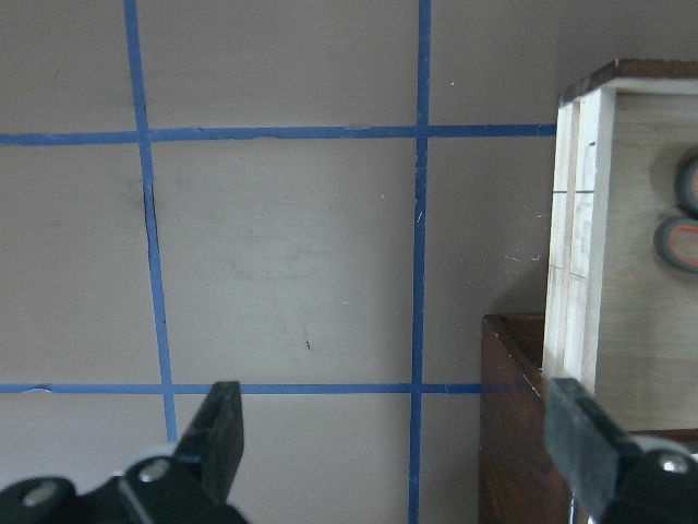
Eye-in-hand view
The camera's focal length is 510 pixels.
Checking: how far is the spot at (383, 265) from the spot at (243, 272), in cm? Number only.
12.6
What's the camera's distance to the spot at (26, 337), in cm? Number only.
47.9
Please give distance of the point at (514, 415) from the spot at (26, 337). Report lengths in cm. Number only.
44.2
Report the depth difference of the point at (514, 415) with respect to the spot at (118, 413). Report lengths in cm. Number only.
-12.0
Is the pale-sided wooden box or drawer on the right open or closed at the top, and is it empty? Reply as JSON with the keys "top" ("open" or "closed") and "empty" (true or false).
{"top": "open", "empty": false}
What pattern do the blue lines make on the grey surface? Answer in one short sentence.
They cross to form a grid of rectangles.
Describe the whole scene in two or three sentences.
The camera looks down on a grey surface divided into sections by blue lines, with two black gripper fingers at the bottom corners. On the right is a wooden box or drawer with pale sides and dark brown parts. Two round dark objects lie inside it, partly cut off or close to the edge of the photo.
